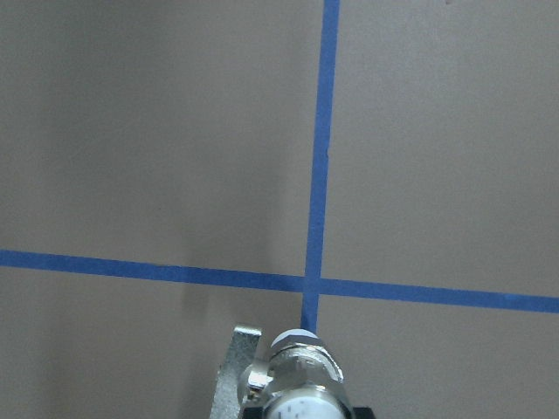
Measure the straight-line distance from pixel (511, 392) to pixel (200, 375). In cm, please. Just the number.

19.6

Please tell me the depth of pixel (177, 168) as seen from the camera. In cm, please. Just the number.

25.3

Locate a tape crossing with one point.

(314, 283)

